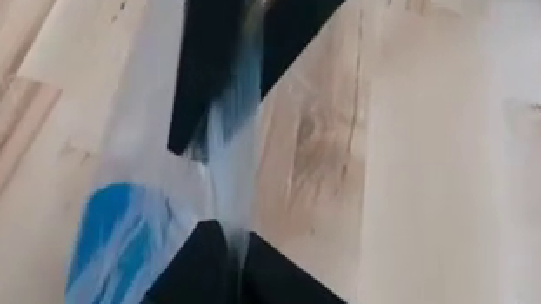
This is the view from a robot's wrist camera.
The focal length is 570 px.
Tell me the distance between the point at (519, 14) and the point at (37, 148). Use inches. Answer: 15.0in
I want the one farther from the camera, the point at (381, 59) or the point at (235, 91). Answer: the point at (381, 59)
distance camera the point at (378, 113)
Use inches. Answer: 15.0in
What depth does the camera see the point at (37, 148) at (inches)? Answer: 11.7in
